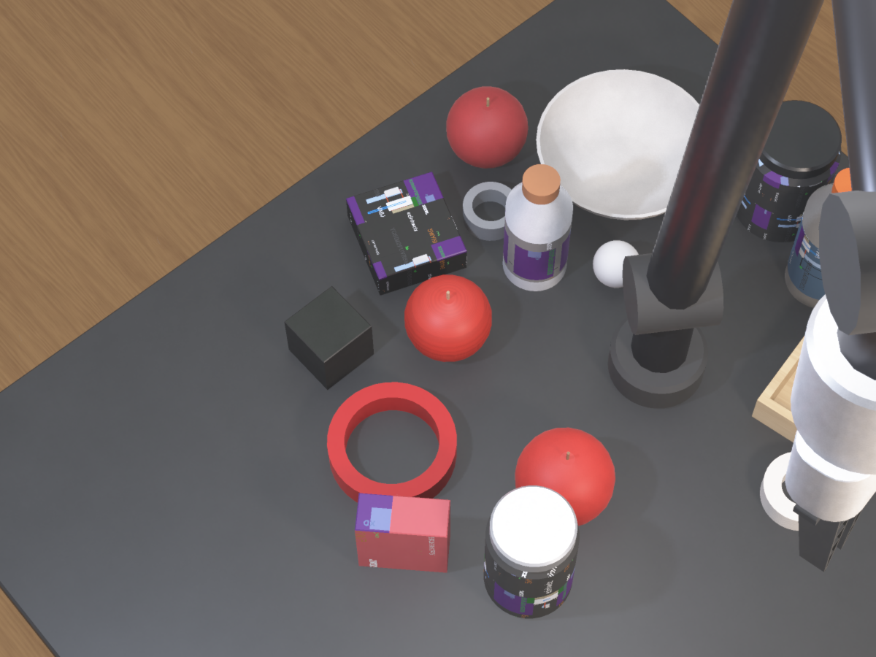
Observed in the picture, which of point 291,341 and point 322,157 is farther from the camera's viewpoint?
point 322,157

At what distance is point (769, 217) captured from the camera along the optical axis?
5.048 ft

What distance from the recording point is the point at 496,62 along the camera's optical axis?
166.6 cm

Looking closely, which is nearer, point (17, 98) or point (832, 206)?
point (832, 206)

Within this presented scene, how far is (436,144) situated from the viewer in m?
1.62

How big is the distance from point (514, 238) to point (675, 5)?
114.4 cm

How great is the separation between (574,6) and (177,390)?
0.52 metres

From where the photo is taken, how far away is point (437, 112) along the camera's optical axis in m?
1.64

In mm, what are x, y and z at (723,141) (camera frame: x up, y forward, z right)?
(113, 1117, 173)

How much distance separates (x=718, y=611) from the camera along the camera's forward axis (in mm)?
1417

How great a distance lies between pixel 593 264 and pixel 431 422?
0.20 m

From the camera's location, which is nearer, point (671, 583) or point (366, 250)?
point (671, 583)

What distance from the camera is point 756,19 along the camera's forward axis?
98.3 cm

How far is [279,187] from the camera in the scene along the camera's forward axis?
2402 millimetres

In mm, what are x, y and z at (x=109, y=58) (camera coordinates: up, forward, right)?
(368, 2503, -448)

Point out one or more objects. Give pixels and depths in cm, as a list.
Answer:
- block (329, 337): 147.5 cm
- jar (531, 552): 132.3 cm

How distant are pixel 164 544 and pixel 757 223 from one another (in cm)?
56.0

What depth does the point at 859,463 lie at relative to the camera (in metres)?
0.87
